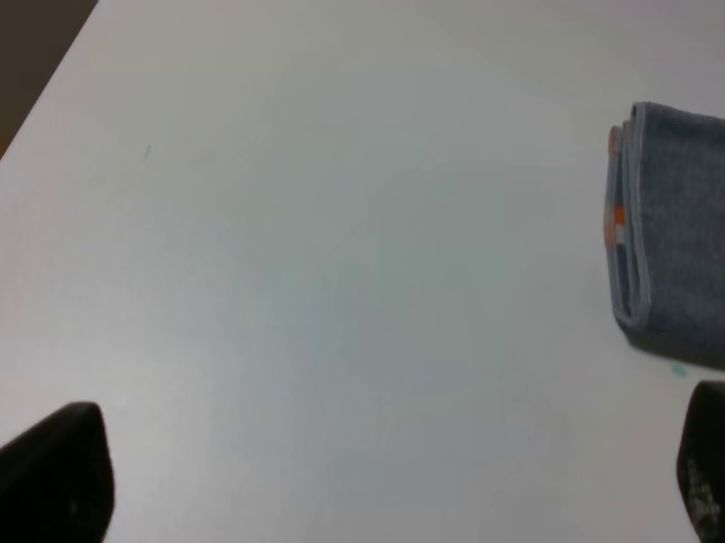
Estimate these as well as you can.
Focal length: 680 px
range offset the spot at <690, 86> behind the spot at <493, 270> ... 0.105 metres
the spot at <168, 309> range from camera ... 0.380 metres
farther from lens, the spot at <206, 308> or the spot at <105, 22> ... the spot at <105, 22>
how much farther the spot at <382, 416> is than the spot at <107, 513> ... 0.264 metres
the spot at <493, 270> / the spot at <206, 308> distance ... 0.170 metres
